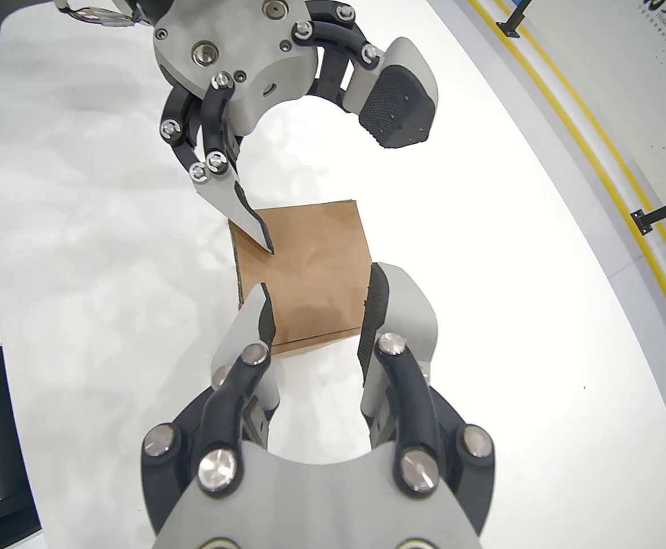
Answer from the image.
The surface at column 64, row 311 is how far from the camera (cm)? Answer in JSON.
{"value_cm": 19.6}
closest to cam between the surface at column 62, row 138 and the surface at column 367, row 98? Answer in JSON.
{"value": "surface at column 367, row 98"}
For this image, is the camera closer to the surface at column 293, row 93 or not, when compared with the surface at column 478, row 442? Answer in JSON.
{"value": false}
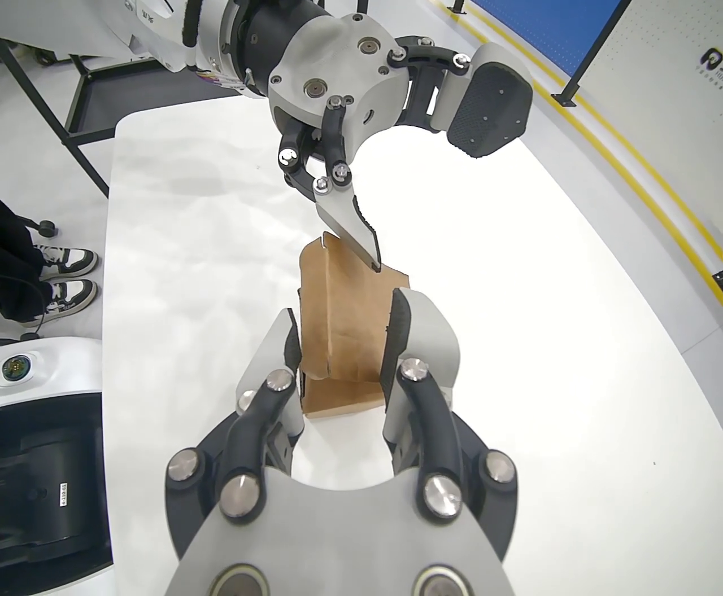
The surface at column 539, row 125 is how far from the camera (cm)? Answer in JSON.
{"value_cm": 154.0}
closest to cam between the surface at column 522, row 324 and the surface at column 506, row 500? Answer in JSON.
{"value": "surface at column 506, row 500"}
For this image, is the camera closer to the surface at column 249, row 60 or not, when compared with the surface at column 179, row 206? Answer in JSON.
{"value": true}
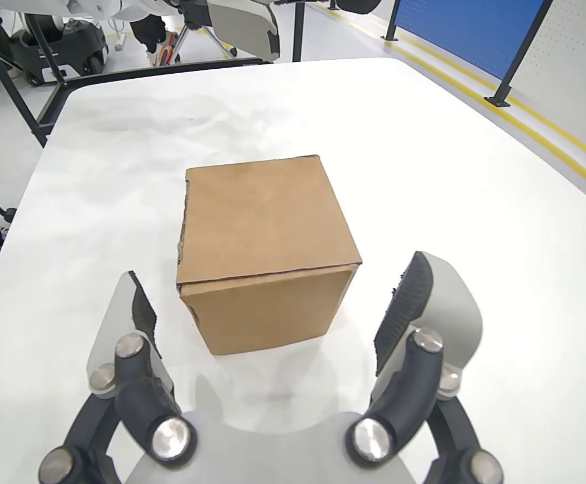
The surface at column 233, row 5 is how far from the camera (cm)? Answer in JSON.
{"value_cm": 13.3}
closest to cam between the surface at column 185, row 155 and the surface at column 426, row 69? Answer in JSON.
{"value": "surface at column 185, row 155"}
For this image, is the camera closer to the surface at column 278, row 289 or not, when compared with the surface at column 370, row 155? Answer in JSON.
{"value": true}
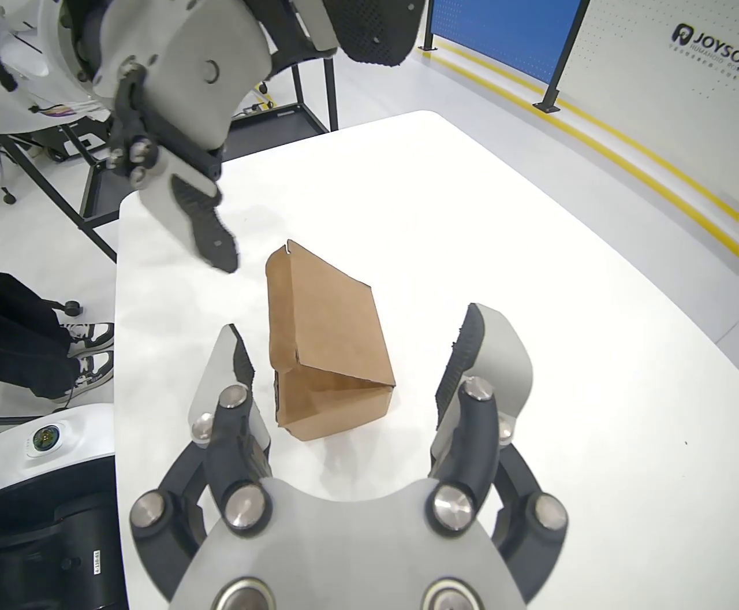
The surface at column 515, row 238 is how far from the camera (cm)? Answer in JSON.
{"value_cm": 35.9}
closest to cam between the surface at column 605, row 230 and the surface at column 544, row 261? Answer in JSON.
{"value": "surface at column 544, row 261"}
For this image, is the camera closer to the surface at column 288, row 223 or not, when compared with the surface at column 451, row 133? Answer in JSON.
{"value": true}
